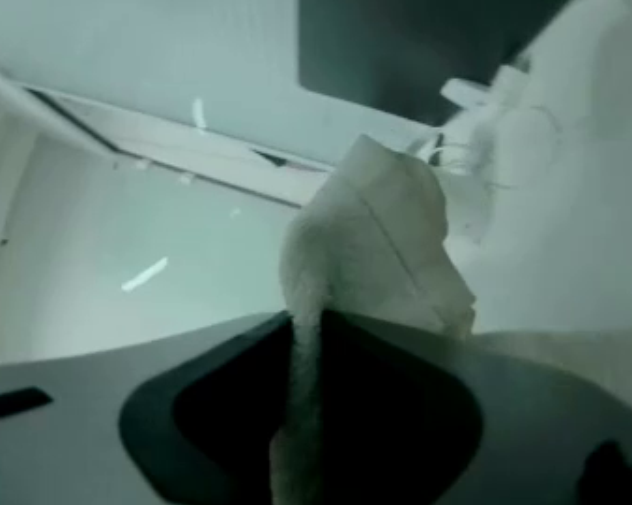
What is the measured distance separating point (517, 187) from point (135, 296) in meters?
1.99

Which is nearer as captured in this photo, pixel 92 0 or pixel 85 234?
pixel 92 0

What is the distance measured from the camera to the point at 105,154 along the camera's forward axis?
149.7 cm

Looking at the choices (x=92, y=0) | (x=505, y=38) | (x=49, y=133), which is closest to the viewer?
(x=505, y=38)

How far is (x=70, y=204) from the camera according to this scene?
5.296 feet

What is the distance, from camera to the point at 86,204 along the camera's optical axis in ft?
5.28

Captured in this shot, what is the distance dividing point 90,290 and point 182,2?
204.6 centimetres

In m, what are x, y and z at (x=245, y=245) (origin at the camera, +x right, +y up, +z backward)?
(-0.402, 0.030, -1.616)

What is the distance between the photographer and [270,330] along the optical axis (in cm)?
9.9

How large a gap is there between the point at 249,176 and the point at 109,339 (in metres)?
1.48

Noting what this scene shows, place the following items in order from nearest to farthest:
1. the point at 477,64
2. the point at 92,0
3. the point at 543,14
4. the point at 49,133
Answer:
the point at 543,14 < the point at 477,64 < the point at 92,0 < the point at 49,133

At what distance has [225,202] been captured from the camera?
1.58 m

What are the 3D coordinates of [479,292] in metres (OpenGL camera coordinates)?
(0.155, -0.044, -0.258)

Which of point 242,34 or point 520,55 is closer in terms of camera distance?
point 520,55

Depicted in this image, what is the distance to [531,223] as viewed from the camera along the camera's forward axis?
0.654 feet

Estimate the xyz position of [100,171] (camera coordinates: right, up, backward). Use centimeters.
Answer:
(-148.5, 47.8, -158.2)

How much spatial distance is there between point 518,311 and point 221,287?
1.62m

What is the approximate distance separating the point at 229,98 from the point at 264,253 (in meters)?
1.16

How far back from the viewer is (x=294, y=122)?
564 mm

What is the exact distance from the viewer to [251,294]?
1657 mm

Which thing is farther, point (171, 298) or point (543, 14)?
point (171, 298)

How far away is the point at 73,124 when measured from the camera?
1.12 meters

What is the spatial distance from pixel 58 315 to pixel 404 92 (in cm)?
254.5
